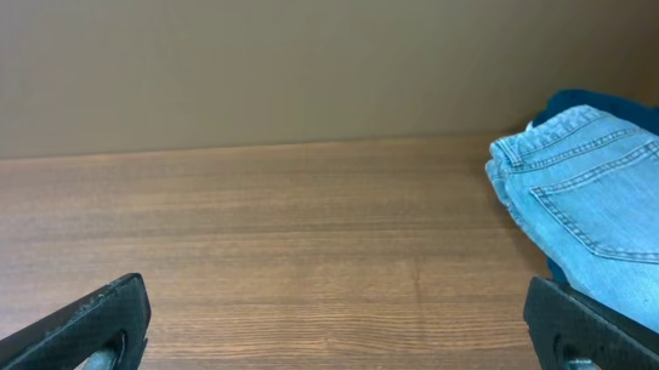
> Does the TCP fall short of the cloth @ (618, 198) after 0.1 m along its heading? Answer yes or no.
yes
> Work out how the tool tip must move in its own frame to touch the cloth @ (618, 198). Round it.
right: 10 in, then down: 5 in, then forward: 10 in
